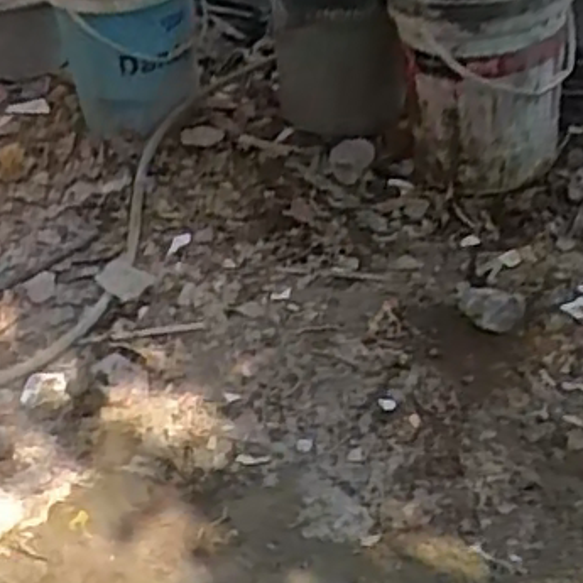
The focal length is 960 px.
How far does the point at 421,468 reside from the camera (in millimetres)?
1358

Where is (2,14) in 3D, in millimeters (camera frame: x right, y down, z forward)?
(-709, -678, 2375)

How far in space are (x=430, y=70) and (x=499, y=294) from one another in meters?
0.40

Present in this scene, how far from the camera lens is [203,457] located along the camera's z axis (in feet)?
4.58

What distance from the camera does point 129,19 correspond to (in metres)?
1.87

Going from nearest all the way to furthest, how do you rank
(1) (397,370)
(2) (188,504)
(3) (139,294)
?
1. (2) (188,504)
2. (1) (397,370)
3. (3) (139,294)

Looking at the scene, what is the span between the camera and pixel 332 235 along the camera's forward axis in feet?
5.83

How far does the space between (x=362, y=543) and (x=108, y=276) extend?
0.78 metres

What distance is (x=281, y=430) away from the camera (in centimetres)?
144.9

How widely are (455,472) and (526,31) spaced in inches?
29.25

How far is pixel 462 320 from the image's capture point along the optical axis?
1.58 meters

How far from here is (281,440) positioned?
1428 mm

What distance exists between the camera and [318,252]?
1747 millimetres

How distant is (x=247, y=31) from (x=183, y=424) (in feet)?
4.07

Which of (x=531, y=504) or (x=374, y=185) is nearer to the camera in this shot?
(x=531, y=504)

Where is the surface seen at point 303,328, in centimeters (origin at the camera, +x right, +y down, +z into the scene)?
(2.0, 6.3, 160.6)

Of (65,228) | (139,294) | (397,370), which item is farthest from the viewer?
(65,228)

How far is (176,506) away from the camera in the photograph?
1.33 m

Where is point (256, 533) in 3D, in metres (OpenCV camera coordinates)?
(-0.048, 0.330, 1.286)

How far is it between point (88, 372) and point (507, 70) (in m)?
0.86

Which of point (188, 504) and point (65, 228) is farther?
point (65, 228)

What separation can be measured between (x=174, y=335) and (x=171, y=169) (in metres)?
0.52
